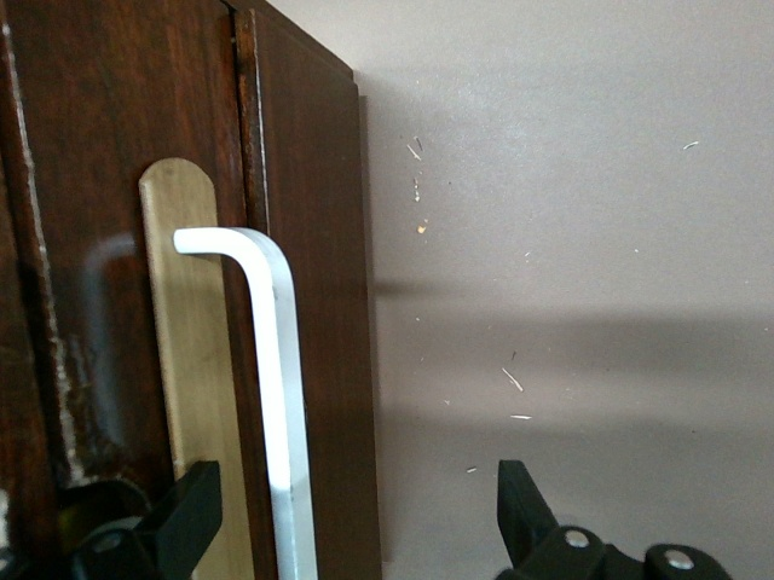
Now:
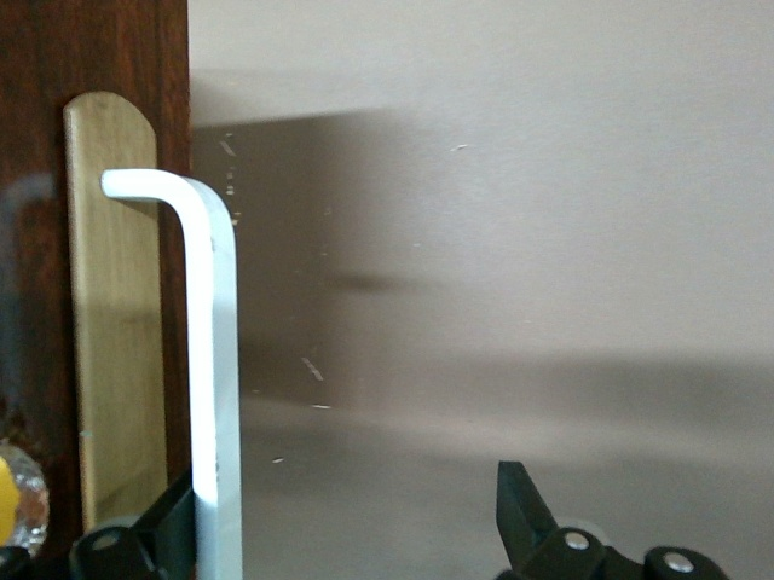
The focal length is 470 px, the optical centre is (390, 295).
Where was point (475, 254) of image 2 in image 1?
[706, 256]
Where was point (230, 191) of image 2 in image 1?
[417, 197]
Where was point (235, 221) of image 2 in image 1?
[420, 232]
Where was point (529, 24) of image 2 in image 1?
out of view
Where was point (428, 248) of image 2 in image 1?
[649, 251]
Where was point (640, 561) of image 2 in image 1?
on the gripper
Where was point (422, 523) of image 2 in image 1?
[635, 530]
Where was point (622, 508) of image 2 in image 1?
out of view
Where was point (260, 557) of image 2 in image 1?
[451, 562]
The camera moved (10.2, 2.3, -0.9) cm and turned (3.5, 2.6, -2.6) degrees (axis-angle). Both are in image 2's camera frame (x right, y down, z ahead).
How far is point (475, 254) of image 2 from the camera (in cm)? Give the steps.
Same point in image 1: (706, 256)
Lens distortion: small
Without the rotation = (706, 256) rotated by (-3.5, -2.6, 2.6) degrees = (676, 299)
Disparity in x = 676 − 475 = 201 px
Pixels from centre = 676 − 390 = 286 px
Depth = (focal length × move right − pixels from centre × move ahead) ÷ disparity = (470 × 10.2 − 286 × (-0.9)) ÷ 201 = (4794 − (-257.4)) ÷ 201 = 5051.4 ÷ 201 = 25.1 cm
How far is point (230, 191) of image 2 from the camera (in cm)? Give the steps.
Same point in image 1: (417, 197)
Lens distortion: small
Without the rotation = (417, 197) rotated by (-3.5, -2.6, 2.6) degrees = (399, 228)
Disparity in x = 399 − 230 = 169 px
Pixels from centre = 399 − 390 = 9 px
Depth = (focal length × move right − pixels from centre × move ahead) ÷ disparity = (470 × 10.2 − 9 × (-0.9)) ÷ 169 = (4794 − (-8.1)) ÷ 169 = 4802.1 ÷ 169 = 28.4 cm
